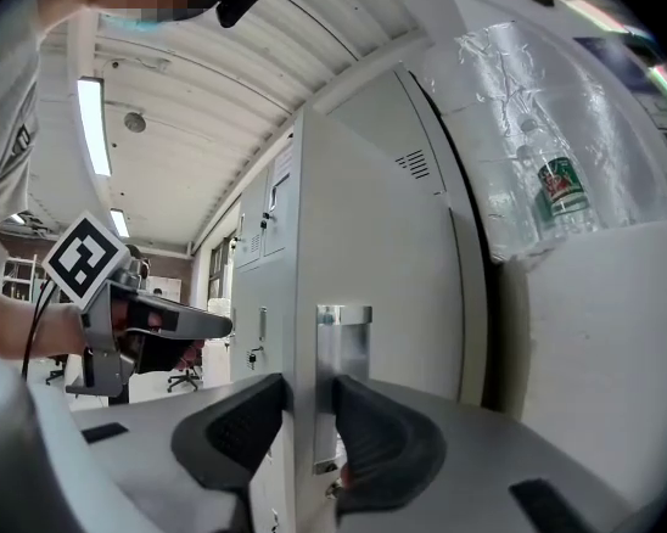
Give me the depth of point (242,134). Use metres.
Estimated at 1.500 m.
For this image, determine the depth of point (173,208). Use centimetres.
Depth: 236.3 cm.
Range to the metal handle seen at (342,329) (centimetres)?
Maybe 10.1 cm.
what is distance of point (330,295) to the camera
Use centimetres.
10.4 cm.
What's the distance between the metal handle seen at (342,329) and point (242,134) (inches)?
Close to 84.3 in.
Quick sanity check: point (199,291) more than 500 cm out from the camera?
No
